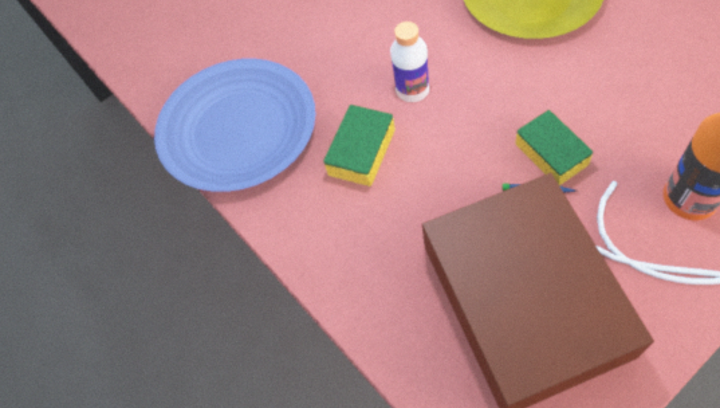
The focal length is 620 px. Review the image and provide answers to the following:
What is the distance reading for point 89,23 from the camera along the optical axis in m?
1.053

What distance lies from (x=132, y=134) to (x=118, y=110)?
10.4 cm

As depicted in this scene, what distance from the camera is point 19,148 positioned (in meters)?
1.836

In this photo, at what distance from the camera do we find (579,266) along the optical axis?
661 mm

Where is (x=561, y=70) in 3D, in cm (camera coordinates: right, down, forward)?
(29.0, -19.2, 87.8)

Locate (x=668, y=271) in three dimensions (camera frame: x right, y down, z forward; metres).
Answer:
(0.368, 0.081, 0.709)

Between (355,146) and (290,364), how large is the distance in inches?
29.68

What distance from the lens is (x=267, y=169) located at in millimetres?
847

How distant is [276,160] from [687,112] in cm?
56.3

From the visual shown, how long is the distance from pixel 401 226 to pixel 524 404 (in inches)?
10.63

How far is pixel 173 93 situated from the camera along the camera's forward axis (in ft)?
3.036

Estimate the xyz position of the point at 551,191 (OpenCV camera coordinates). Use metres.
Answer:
(0.225, -0.015, 0.710)

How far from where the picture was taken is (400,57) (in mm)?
817

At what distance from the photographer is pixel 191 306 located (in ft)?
4.987

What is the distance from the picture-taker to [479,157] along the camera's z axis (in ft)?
2.713

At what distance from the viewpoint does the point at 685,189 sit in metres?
0.702
